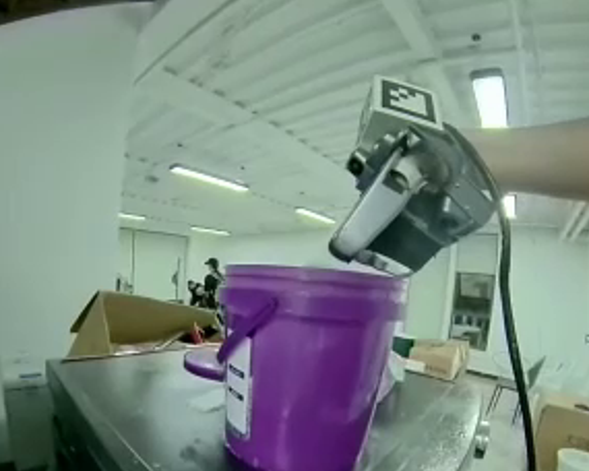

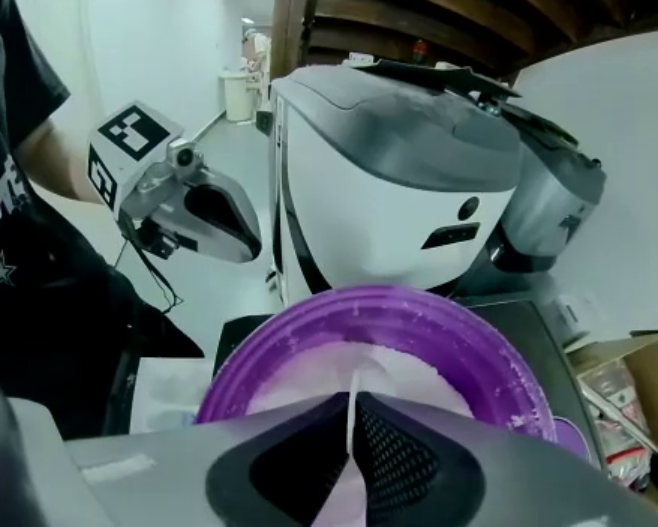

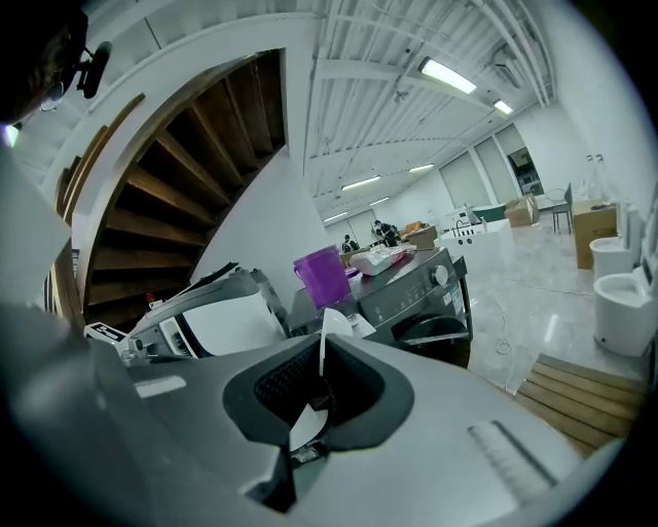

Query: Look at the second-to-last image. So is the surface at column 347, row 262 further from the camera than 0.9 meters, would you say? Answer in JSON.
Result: {"answer": false}
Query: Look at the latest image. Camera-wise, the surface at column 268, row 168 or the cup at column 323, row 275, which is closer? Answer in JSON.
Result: {"answer": "cup at column 323, row 275"}
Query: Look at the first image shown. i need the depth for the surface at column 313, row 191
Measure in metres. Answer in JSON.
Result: {"answer_m": 4.93}
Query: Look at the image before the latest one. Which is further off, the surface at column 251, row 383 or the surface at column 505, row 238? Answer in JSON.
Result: {"answer": "surface at column 505, row 238"}
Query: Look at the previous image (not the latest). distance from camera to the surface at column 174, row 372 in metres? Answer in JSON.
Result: {"answer_m": 0.26}
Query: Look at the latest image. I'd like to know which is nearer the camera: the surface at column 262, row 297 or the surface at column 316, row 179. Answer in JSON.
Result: {"answer": "surface at column 262, row 297"}
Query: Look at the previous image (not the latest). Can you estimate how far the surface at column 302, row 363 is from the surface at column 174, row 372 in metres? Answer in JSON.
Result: {"answer_m": 0.25}
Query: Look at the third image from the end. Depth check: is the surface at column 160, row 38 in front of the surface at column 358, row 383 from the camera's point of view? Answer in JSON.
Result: {"answer": false}
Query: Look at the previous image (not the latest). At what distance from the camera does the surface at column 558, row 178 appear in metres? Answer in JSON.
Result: {"answer_m": 0.48}
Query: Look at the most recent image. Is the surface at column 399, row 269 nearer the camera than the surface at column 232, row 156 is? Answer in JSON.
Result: {"answer": true}
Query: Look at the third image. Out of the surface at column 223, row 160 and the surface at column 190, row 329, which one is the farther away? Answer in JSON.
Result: {"answer": "surface at column 223, row 160"}
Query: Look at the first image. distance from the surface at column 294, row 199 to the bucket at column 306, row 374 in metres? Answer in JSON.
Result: {"answer_m": 4.82}
